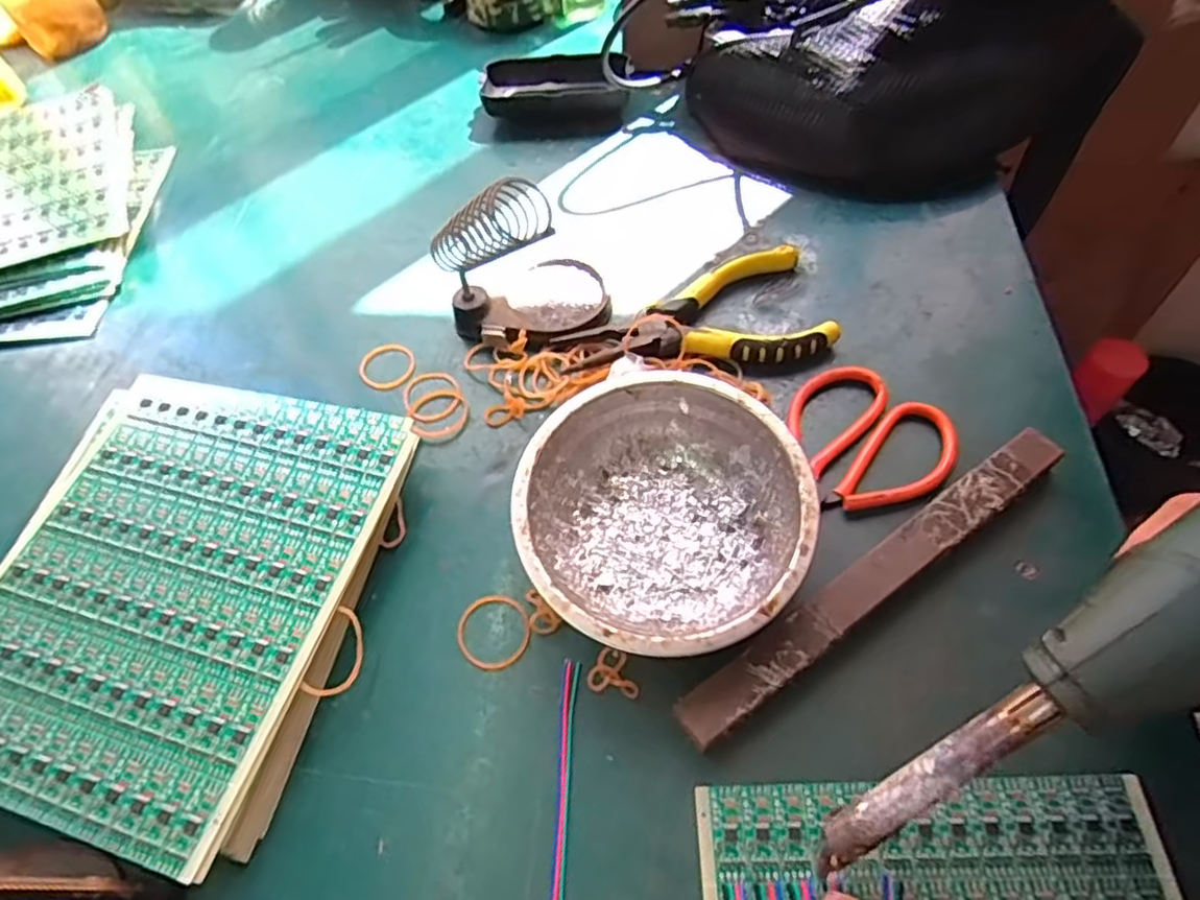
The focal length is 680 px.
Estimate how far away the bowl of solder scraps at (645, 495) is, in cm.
30.9
